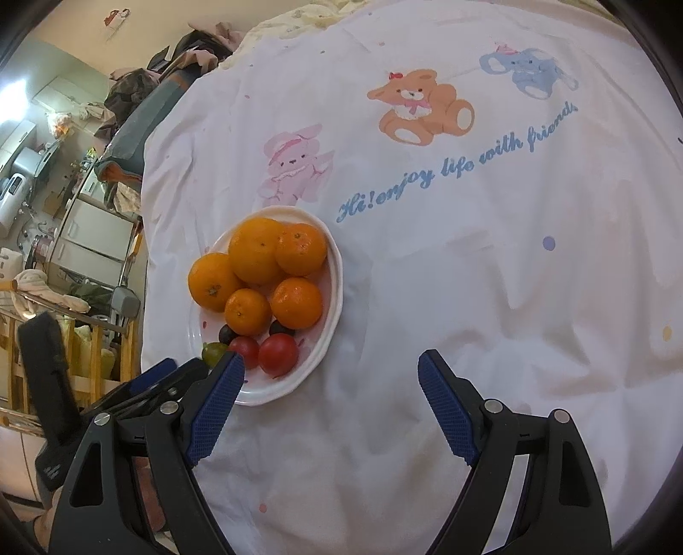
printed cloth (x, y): (469, 278)
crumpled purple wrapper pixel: Not in this picture
